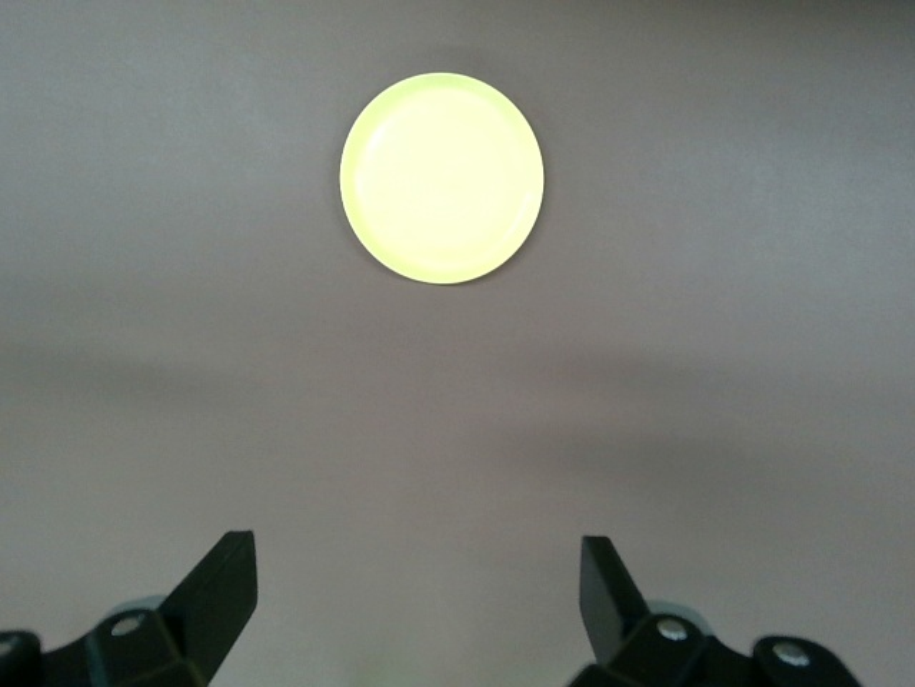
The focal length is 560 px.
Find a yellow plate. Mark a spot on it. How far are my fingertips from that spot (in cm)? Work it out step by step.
Where the fingertips would meet: pixel (424, 547), depth ~ 16.4 cm
Yellow plate: pixel (443, 163), depth ~ 51.1 cm
Forward = object depth - fingertip depth = 51.1 - 16.4 = 34.7 cm
Right of the fingertips ~ -0.5 cm
Down from the fingertips ~ -22.8 cm
Distance = sqrt(forward**2 + right**2 + down**2) = sqrt(34.7**2 + (-0.5)**2 + (-22.8)**2) = 41.5 cm
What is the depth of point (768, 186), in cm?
52.5
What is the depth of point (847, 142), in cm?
51.7
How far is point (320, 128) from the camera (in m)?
0.512
